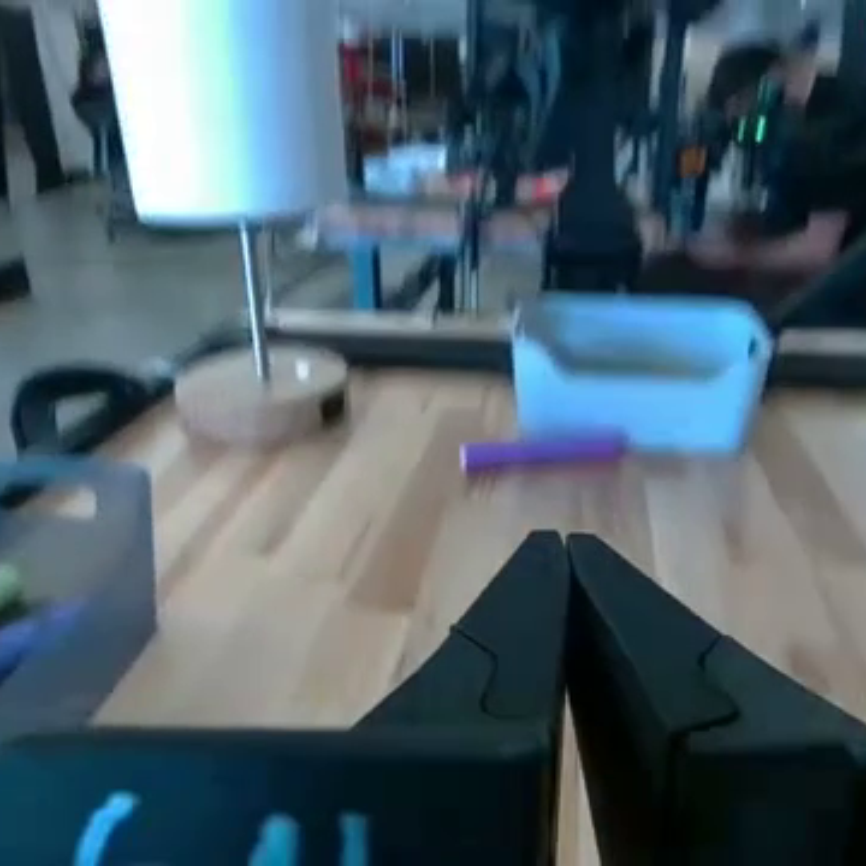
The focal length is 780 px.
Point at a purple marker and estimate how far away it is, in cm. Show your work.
Location: (559, 448)
Edge pixels: (462, 459), (625, 446)
Apparent span = √((625 - 462)² + (459 - 446)²) = 164 px
Actual span ≈ 12.5 cm
Distance = focal length · actual span / apparent span = 780 · 12.5 / 164 = 59.5 cm
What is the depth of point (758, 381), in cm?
56.8
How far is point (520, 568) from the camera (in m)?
0.092
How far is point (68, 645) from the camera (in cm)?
31.1
